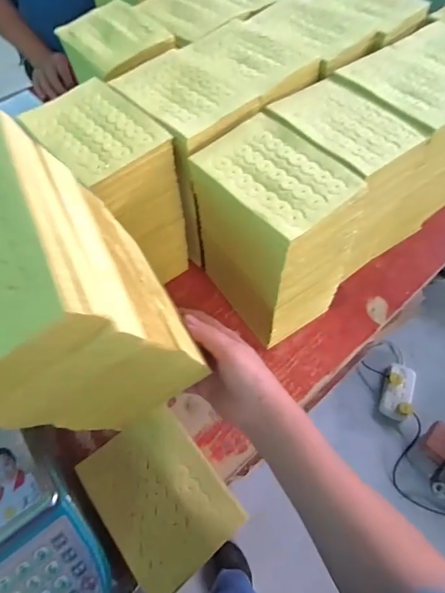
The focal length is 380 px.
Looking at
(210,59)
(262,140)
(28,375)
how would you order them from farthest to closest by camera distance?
1. (210,59)
2. (262,140)
3. (28,375)

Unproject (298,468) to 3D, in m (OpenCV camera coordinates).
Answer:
(0.071, 0.160, 0.352)

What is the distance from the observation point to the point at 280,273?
0.396 m

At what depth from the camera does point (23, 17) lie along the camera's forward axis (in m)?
0.842

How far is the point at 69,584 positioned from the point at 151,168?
1.409 ft

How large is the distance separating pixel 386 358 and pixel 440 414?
259 millimetres

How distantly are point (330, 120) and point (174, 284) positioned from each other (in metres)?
0.305

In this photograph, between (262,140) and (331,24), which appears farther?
(331,24)

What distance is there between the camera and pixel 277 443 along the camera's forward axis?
1.178 feet

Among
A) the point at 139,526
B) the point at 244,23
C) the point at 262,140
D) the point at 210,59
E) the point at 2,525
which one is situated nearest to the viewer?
the point at 2,525

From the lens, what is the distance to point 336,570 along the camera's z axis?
331 mm

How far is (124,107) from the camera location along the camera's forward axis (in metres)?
0.443

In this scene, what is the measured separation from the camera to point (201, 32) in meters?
0.548

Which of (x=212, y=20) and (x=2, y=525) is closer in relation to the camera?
(x=2, y=525)

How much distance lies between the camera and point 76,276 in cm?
20.1

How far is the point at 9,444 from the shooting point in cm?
36.4

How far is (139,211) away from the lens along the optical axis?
1.530 ft

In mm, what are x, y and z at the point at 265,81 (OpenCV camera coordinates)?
(53, -267, 470)

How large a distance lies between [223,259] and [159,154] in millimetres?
163

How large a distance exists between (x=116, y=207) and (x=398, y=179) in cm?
34.0

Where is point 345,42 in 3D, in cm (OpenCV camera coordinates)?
(16.7, -34.6, 51.9)

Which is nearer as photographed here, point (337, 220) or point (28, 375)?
point (28, 375)

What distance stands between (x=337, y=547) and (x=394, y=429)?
115.5 cm
